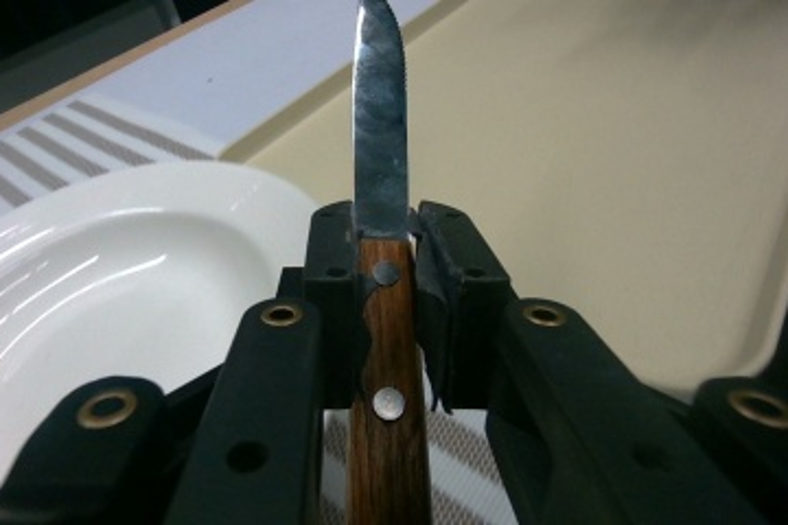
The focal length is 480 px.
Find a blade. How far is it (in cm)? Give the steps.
Location: (381, 169)
Edge pixels: (353, 119), (405, 118)
Apparent span = sqrt((405 - 353)^2 + (119 - 118)^2) = 52 px
Actual span: about 1.2 cm
Depth = focal length * actual span / apparent span = 480 * 1.2 / 52 = 11.1 cm
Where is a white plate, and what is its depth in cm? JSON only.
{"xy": [103, 283], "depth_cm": 22.5}
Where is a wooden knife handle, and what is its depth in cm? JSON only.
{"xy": [388, 447], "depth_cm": 8.3}
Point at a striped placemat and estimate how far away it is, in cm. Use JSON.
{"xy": [95, 136], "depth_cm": 35.6}
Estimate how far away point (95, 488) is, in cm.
5.0
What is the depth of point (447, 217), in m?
0.106
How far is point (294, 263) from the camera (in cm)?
18.4
